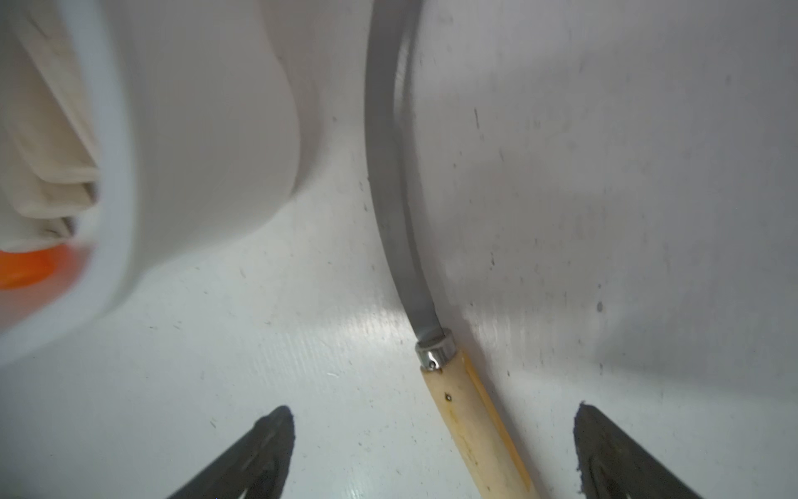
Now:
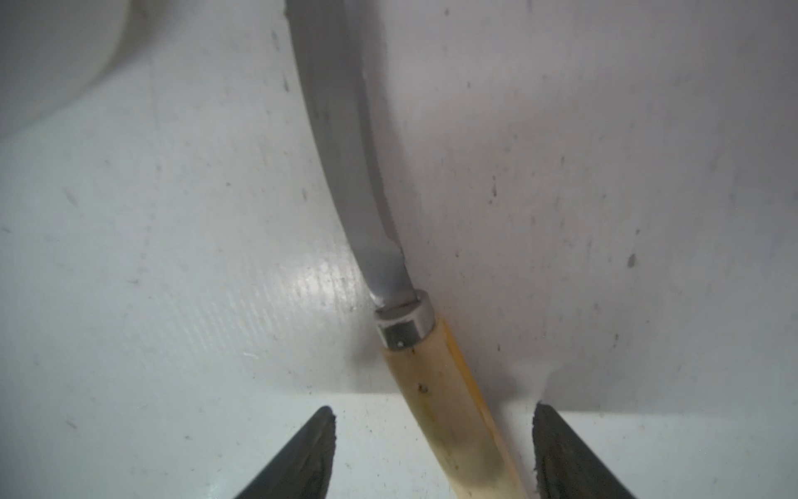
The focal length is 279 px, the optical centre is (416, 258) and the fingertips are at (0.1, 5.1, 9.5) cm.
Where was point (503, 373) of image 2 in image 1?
[513, 393]
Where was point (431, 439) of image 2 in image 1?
[455, 438]
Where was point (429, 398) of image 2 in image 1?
[452, 404]
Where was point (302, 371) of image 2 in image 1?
[367, 388]
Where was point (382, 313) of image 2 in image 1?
[420, 344]
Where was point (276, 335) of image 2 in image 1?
[350, 361]
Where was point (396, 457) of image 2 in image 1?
[435, 466]
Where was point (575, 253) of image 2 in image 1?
[555, 302]
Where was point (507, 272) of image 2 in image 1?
[508, 315]
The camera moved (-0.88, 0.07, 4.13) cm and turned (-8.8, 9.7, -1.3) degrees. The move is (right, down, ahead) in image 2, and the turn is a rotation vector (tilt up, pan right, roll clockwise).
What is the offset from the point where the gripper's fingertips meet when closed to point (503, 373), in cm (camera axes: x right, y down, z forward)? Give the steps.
Same point in image 1: (513, 393)
Lens distortion: small
Corrected for the turn = (513, 393) rotated by (8.8, -9.7, 1.3) degrees = (456, 341)
Disparity in x = 456 − 503 = -47 px
Pixels from centre = 456 − 416 = 40 px
Depth = (focal length × move right − pixels from centre × move ahead) / disparity = (279 × (-0.88) − 40 × 4.13) / (-47) = (-245.52 − 165.2) / (-47) = -410.72 / (-47) = 8.7 cm
Right of the camera ≈ 2.7 cm
Down from the camera ≈ 3.4 cm
From the fingertips = (right, down, depth) − fingertips = (2.7, 3.4, 8.7) − (0.1, 5.1, 9.5) = (2.6, -1.7, -0.8) cm
If I closed now, would that point be between the fingertips? no
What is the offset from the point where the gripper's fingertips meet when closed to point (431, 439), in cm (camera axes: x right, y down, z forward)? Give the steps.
Same point in image 1: (455, 438)
Lens distortion: small
Corrected for the turn = (455, 438) rotated by (8.8, -9.7, 1.3) degrees = (403, 382)
Disparity in y = 382 − 439 = -57 px
Pixels from centre = 382 − 258 = 124 px
Depth = (focal length × move down − pixels from centre × move ahead) / disparity = (279 × 0.07 − 124 × 4.13) / (-57) = (19.53 − 512.12) / (-57) = -492.59 / (-57) = 8.6 cm
Right of the camera ≈ 0.4 cm
Down from the camera ≈ 5.2 cm
From the fingertips = (right, down, depth) − fingertips = (0.4, 5.2, 8.6) − (0.1, 5.1, 9.5) = (0.3, 0.1, -0.9) cm
If I closed now, would that point be between the fingertips? yes
